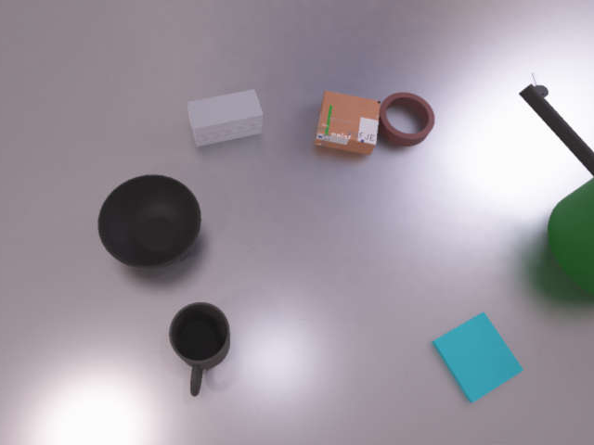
The mug at 200,338 lies at roughly 64 centimeters from the camera.
The depth of the bowl at 149,222 is 70 centimeters.
The camera sees the tile at 477,357 at a depth of 68 centimeters.
